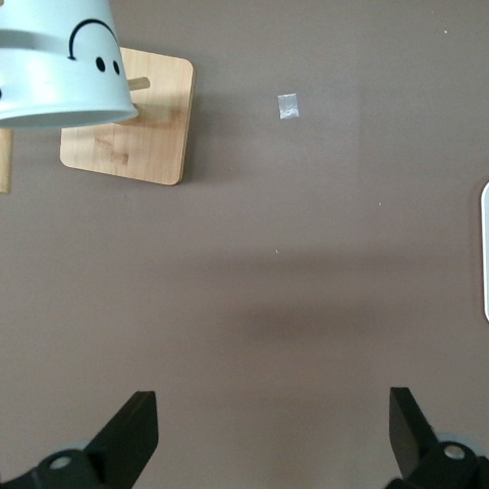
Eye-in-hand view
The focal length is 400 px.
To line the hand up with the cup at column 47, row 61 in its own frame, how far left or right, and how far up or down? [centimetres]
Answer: 14.4 cm to the left; 16.9 cm up
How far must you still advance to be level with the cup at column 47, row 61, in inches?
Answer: 3.5 in
